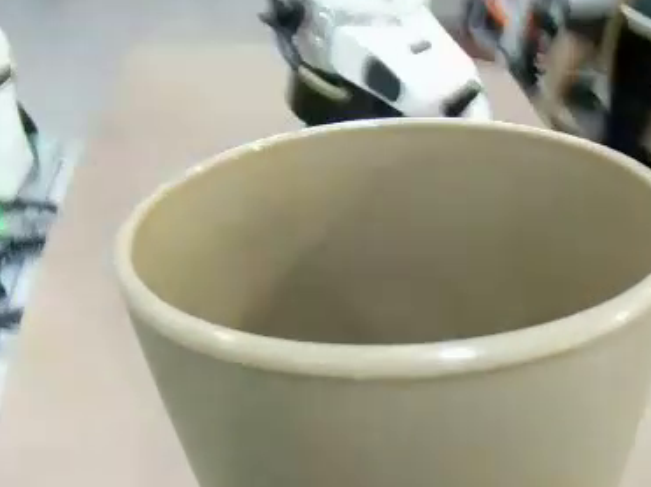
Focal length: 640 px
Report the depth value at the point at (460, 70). It's 15.8 inches away.
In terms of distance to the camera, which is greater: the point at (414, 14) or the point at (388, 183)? My answer is the point at (414, 14).
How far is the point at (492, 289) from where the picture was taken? Roughly 5.1 inches from the viewpoint.
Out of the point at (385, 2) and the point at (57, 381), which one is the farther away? Probably the point at (57, 381).
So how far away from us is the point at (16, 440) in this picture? 16.3 inches or so.
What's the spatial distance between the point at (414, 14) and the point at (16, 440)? Close to 15.8 inches.
